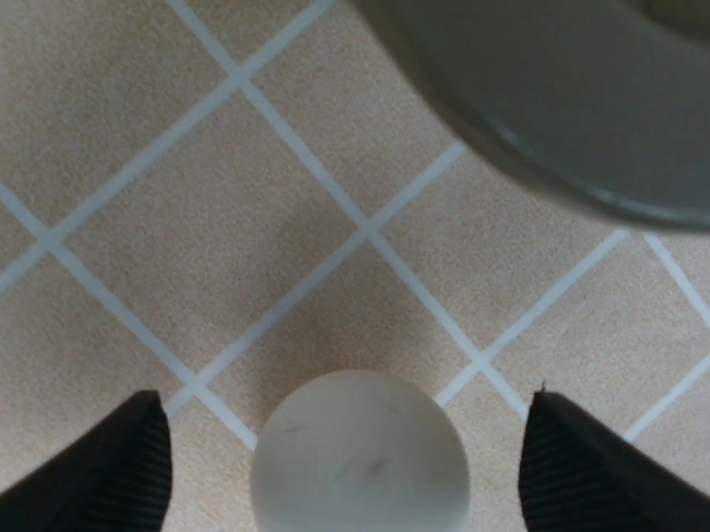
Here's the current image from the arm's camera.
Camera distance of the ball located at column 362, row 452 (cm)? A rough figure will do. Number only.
11
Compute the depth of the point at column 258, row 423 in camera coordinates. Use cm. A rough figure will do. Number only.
14
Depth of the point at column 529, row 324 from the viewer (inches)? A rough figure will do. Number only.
6
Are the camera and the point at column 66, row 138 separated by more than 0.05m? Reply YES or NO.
YES
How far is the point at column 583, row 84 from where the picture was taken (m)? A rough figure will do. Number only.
0.05
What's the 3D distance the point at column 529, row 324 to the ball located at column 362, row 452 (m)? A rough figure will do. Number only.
0.06
